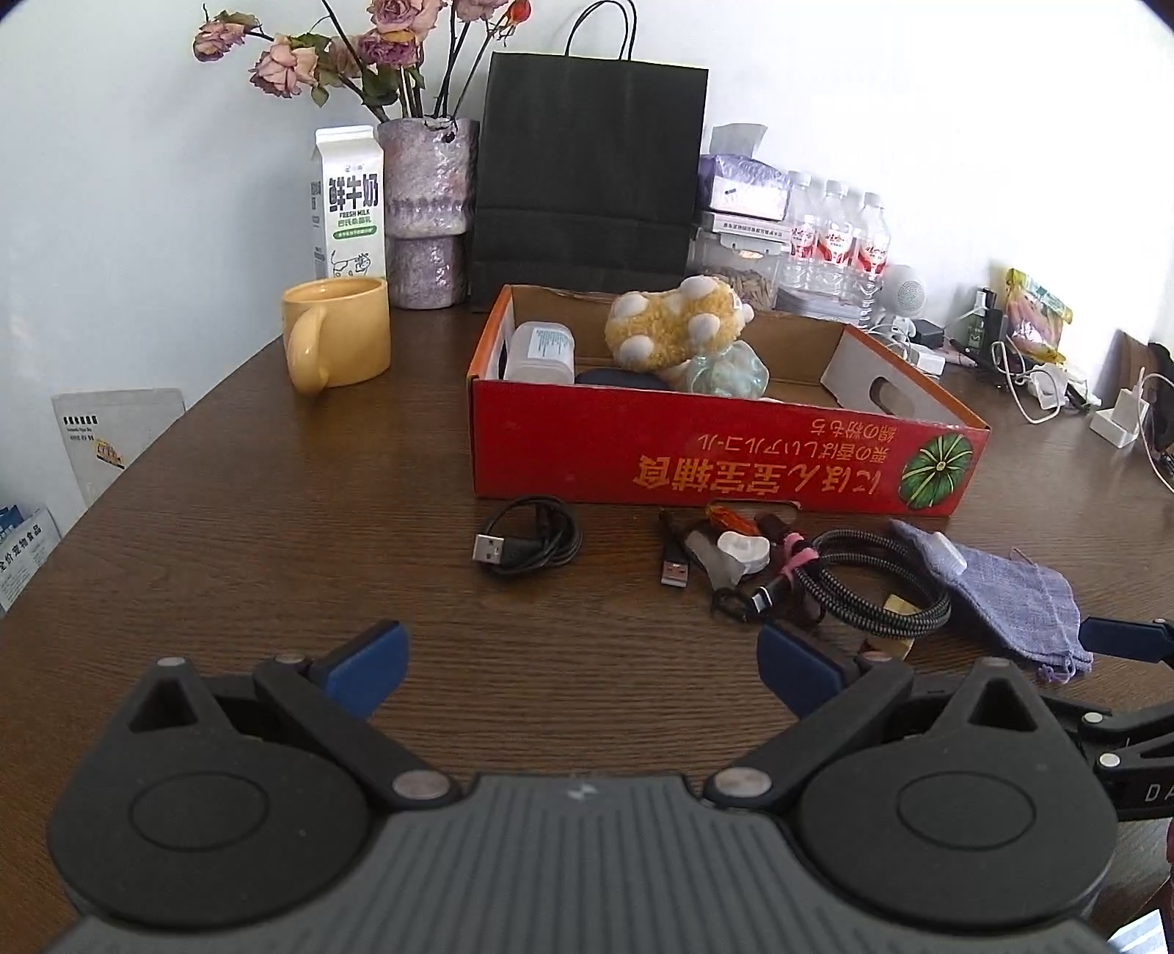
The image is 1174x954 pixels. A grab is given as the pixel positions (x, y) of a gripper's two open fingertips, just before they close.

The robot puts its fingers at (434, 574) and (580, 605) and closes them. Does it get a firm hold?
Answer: No

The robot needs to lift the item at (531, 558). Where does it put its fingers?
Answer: [[458, 547], [602, 553]]

